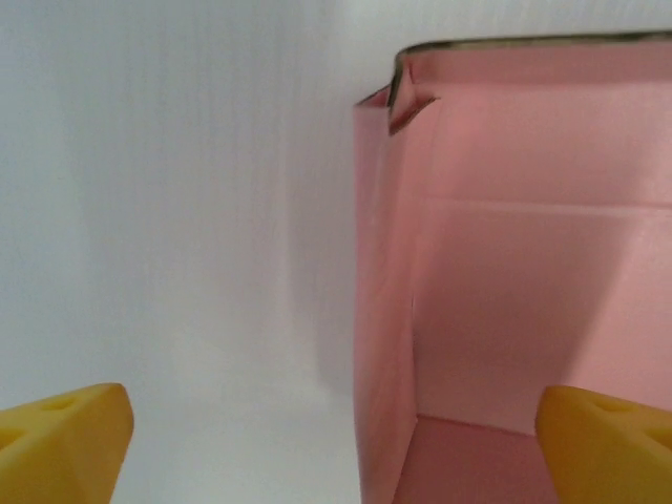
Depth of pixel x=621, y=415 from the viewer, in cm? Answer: ~7.5 cm
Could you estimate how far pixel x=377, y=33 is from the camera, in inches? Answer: ~3.7 in
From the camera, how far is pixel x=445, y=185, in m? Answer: ~0.104 m
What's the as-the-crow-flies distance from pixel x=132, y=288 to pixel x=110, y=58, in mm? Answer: ~75 mm
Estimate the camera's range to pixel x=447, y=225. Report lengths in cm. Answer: ~10.9 cm
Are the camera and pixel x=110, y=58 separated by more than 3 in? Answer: Yes
